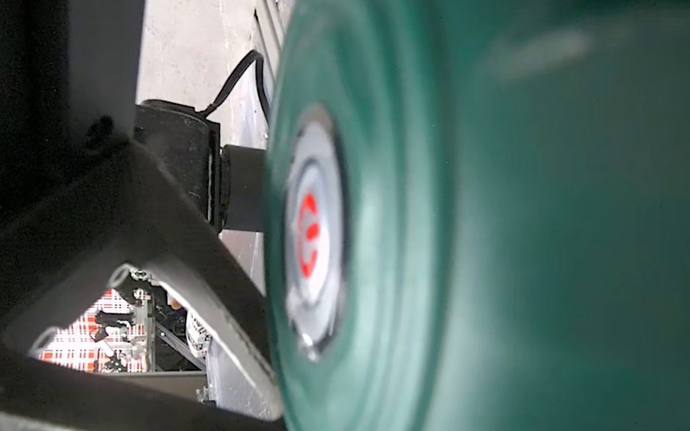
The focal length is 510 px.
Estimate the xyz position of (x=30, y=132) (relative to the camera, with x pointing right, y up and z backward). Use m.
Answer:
(-0.061, 0.014, -0.103)

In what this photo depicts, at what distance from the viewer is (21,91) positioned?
97 mm

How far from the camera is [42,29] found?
92 millimetres

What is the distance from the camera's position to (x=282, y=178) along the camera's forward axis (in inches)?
2.96

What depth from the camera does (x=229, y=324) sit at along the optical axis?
104 mm

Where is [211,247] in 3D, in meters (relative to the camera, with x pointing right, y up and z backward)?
(-0.029, -0.007, -0.112)

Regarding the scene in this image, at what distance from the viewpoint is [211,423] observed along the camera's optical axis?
84 mm

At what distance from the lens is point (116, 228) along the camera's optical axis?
10.6 centimetres

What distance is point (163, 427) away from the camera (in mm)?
81

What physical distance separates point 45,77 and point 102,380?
52 mm

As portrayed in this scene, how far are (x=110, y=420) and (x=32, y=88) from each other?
59 mm

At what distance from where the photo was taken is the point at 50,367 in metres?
0.081

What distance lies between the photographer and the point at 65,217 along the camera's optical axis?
0.338 feet

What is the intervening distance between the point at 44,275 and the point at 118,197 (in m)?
0.024

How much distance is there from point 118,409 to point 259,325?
0.031 meters

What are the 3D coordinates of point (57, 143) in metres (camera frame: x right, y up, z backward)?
(-0.056, 0.012, -0.104)
